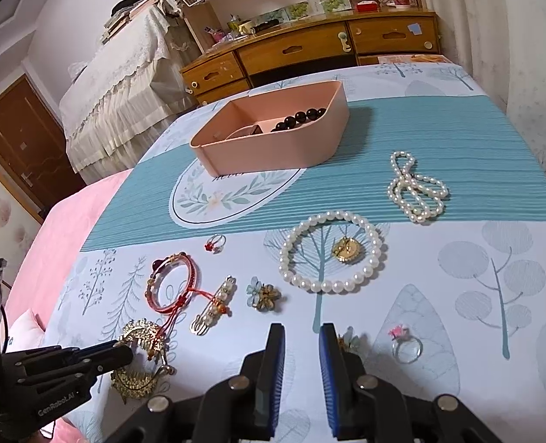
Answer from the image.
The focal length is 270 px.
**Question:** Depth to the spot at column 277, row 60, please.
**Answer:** 1019 mm

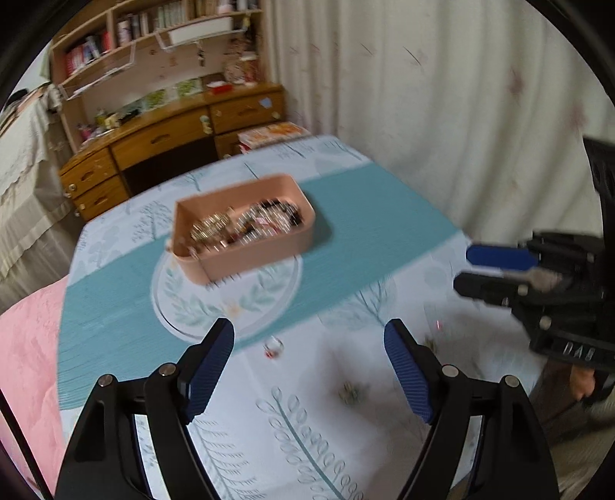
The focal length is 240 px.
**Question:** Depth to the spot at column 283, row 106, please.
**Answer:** 940 mm

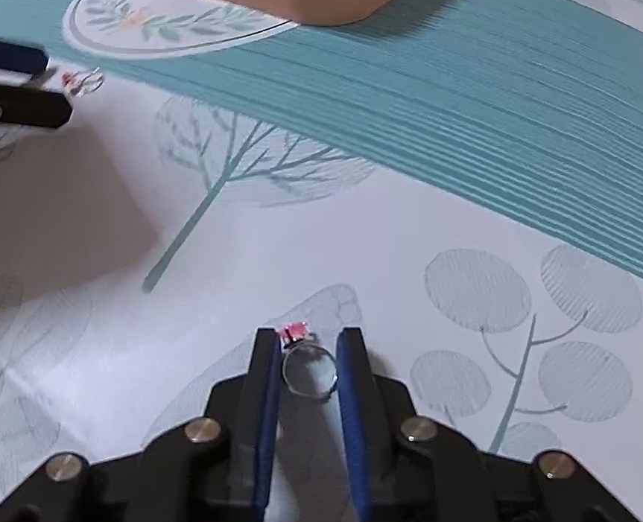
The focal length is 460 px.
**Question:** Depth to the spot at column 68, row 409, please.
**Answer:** 122 mm

